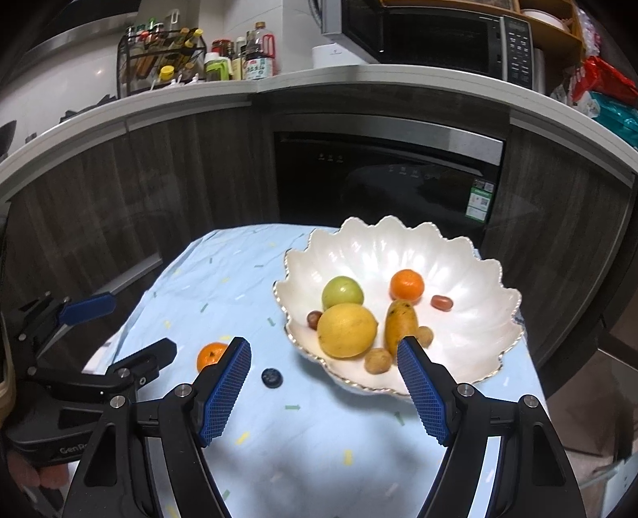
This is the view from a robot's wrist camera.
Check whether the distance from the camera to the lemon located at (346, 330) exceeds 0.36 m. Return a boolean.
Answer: false
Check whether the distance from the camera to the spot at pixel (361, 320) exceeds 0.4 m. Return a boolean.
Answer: false
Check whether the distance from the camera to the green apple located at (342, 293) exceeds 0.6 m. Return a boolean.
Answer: false
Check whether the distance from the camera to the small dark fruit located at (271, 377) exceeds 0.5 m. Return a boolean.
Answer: false
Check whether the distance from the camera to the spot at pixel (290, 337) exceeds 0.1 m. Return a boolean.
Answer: true
